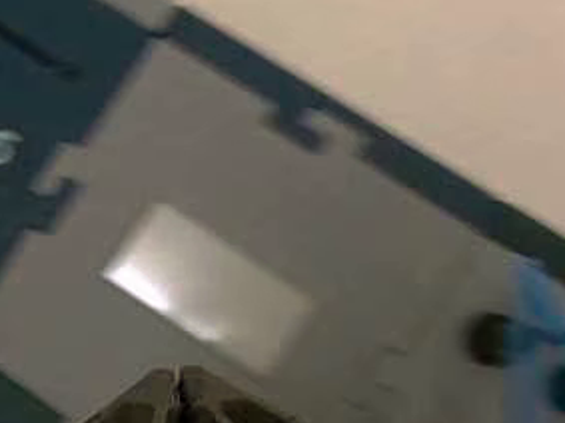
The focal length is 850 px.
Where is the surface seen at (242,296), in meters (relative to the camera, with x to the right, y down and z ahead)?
(-0.011, 0.022, 0.223)

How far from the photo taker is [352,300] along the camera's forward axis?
0.223m

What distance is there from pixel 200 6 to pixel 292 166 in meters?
0.118

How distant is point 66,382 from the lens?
0.716ft

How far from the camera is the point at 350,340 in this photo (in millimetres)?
222

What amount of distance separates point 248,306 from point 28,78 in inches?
3.39

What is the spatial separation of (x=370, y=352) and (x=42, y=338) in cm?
8.5

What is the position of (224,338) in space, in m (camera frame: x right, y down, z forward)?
(-0.016, 0.033, 0.221)

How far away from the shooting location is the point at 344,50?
0.319 metres

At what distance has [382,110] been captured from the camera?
317 mm

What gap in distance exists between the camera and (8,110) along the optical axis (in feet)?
0.740

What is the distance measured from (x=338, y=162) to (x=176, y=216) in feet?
0.145

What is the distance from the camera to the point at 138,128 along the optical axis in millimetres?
227

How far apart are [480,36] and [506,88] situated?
0.068 feet

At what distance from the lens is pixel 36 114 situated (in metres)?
0.226

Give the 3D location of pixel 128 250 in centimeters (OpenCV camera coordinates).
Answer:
(-4.1, 1.0, 22.3)

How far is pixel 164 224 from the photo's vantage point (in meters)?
0.224
